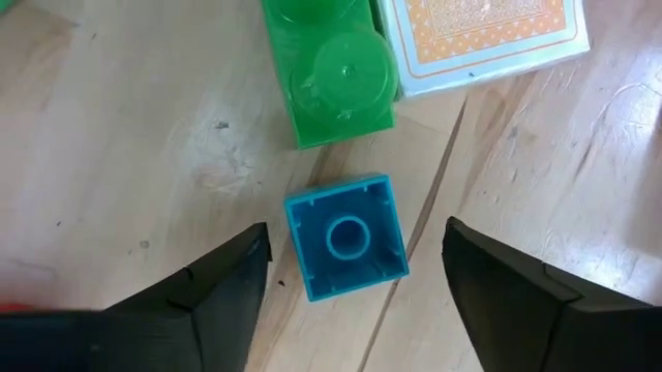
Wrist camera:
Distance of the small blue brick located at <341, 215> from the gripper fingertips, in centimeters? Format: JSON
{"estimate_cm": 1}
